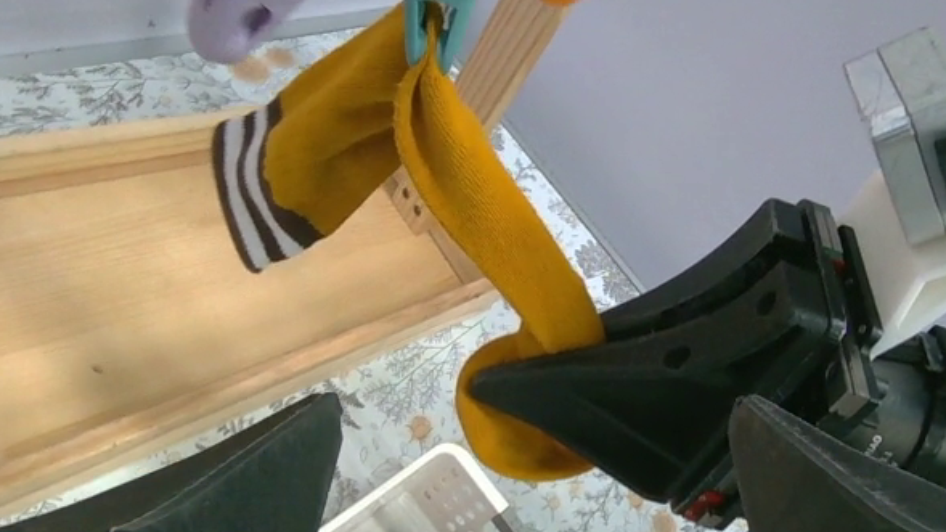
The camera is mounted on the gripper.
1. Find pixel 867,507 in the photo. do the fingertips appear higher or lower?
Higher.
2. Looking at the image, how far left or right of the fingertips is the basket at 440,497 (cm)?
Left by 7.8 centimeters.
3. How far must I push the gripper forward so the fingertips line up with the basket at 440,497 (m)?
~0.150 meters.
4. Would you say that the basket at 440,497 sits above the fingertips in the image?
No.
